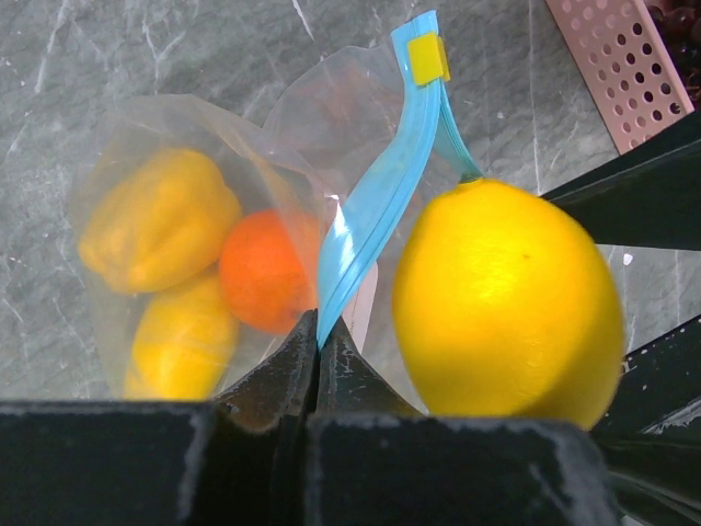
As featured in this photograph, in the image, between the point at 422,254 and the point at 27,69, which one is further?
the point at 27,69

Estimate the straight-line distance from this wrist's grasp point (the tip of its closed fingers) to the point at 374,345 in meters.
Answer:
0.210

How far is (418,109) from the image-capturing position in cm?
14.3

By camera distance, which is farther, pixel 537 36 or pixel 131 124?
pixel 537 36

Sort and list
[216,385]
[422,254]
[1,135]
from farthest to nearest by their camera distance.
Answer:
[1,135] → [216,385] → [422,254]

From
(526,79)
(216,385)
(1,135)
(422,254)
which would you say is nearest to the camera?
(422,254)

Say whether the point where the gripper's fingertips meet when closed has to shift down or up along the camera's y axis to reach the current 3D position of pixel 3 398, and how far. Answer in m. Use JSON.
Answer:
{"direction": "down", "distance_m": 0.074}

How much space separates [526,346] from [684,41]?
349mm

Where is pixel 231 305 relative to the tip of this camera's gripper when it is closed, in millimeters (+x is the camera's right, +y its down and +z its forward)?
(-60, 6, 121)

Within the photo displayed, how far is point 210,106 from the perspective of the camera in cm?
33.9

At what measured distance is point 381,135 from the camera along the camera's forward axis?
14.05 inches

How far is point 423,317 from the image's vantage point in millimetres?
132

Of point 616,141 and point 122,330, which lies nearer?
point 122,330

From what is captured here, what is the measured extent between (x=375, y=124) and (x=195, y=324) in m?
0.197

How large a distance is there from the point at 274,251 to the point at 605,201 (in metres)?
0.170

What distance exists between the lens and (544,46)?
15.10 inches

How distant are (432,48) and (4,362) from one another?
1.112 ft

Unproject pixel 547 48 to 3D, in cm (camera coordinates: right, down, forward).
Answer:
(16.0, -17.4, 38.4)

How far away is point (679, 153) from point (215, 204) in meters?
0.226

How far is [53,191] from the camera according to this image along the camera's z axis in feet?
1.054

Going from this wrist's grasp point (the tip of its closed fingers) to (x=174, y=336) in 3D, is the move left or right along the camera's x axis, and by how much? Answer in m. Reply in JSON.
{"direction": "left", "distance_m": 0.092}

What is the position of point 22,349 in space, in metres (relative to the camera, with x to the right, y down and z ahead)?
(-0.225, 0.059, 0.317)

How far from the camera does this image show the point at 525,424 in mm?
34

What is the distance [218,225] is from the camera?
27.4cm

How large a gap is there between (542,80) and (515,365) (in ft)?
1.098

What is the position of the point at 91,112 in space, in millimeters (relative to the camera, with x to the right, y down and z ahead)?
(-181, -105, 326)

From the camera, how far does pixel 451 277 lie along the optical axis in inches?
5.02
